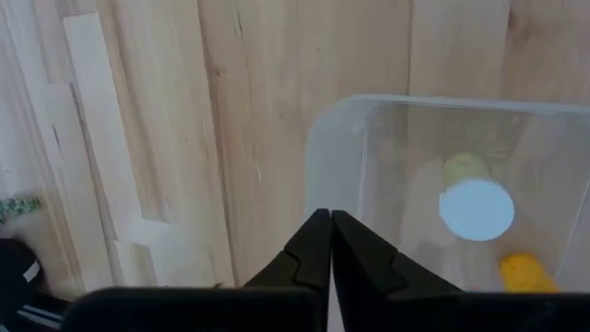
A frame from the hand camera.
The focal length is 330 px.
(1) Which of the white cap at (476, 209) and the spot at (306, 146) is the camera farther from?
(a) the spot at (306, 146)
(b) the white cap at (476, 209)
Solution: a
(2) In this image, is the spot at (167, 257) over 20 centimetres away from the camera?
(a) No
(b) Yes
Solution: b
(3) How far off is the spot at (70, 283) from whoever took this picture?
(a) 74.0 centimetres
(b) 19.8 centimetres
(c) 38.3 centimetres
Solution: c
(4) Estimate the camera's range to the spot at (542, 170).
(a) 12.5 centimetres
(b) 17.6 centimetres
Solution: b
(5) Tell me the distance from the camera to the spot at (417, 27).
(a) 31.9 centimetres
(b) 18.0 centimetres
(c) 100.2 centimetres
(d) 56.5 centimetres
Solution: b
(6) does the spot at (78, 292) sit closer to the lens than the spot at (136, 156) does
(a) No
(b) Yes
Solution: a
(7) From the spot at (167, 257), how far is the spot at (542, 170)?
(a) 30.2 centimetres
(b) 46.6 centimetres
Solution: a
